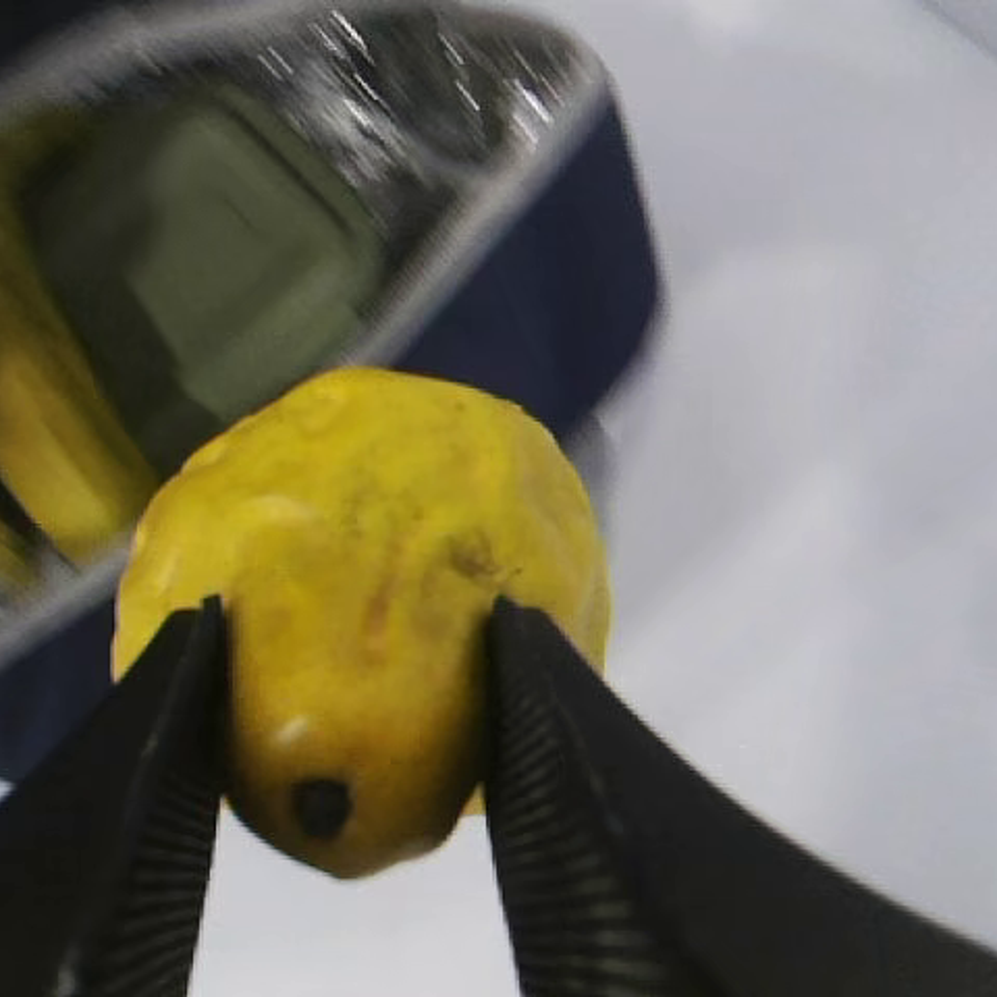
Estimate how much forward motion is left before the fingertips draw level with the banana near 7,372. No need to be exact. 19 cm
How far to the left or right of where the gripper is pointing is the banana near 7,372? No need to be exact. left 10 cm
